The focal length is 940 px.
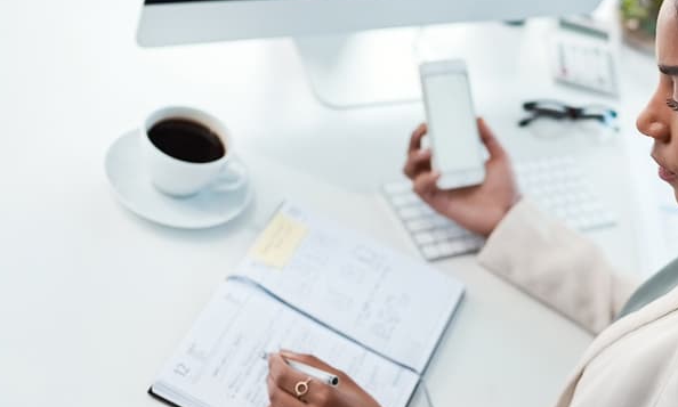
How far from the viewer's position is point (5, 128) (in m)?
0.97

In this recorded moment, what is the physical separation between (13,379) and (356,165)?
1.53 feet

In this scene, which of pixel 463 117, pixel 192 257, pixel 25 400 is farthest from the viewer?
pixel 463 117

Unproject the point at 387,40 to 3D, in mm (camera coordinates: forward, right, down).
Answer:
(1279, 65, -219)

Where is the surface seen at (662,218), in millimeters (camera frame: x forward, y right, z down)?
(1147, 395, 18)

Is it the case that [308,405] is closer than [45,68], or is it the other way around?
[308,405]

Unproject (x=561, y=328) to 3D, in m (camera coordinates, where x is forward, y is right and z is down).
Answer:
(0.97, 0.23, 0.13)

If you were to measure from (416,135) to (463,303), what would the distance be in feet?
0.71

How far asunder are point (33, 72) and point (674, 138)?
68 cm

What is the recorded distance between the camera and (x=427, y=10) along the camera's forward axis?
1.15 meters

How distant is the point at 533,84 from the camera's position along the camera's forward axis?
1.30 metres

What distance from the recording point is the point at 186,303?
34.1 inches

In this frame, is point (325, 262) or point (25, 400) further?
point (325, 262)

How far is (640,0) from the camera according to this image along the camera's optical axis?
4.67ft

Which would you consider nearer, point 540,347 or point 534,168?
point 540,347

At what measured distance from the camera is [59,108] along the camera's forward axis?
102 centimetres

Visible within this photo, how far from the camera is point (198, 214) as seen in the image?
94cm

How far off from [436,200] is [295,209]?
161 millimetres

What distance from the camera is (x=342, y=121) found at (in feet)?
3.75

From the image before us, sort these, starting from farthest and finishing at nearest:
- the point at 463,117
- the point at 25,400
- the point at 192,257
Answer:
the point at 463,117 > the point at 192,257 > the point at 25,400

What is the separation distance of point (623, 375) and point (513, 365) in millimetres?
190

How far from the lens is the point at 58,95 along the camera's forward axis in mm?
1032

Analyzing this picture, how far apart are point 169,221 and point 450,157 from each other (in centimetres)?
33
